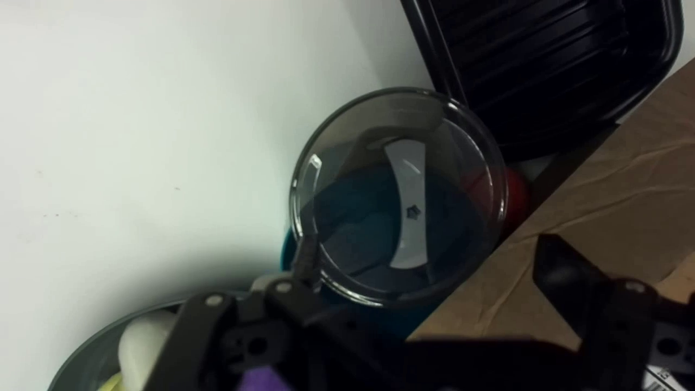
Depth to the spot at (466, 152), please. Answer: Around 0.195 meters.
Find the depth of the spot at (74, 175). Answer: Maybe 0.255 meters.
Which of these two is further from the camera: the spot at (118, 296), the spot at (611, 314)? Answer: The spot at (118, 296), by depth.
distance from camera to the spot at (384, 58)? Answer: Looks like 0.255 meters.
